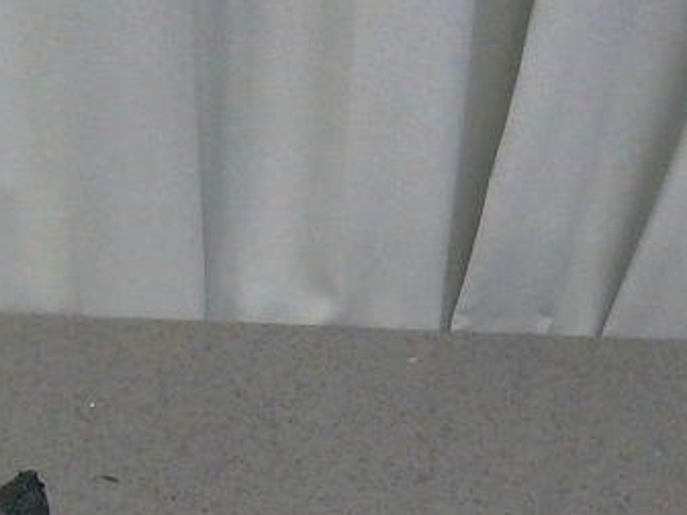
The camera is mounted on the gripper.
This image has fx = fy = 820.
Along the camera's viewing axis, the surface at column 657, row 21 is 0.576 meters out.
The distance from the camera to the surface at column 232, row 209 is 0.621 meters.
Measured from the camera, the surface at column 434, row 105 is 0.577 meters away.
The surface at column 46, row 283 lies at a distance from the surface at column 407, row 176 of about 0.293 meters.
